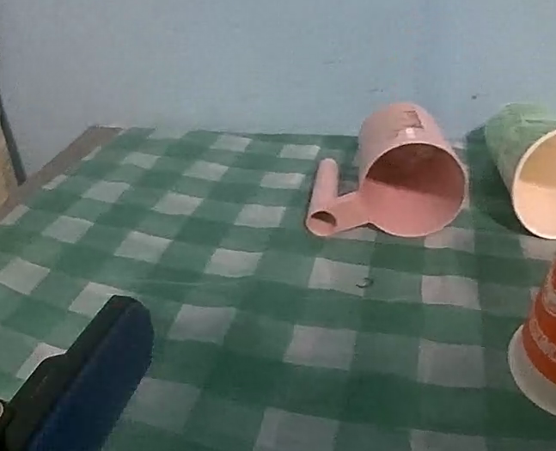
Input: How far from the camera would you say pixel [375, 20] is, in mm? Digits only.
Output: 455
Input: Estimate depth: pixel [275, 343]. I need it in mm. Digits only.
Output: 284
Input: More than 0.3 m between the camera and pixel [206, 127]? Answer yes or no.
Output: Yes.
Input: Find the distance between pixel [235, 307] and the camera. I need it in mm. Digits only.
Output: 309
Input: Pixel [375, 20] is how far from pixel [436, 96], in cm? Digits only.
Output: 9.6
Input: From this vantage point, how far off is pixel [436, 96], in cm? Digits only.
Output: 48.4
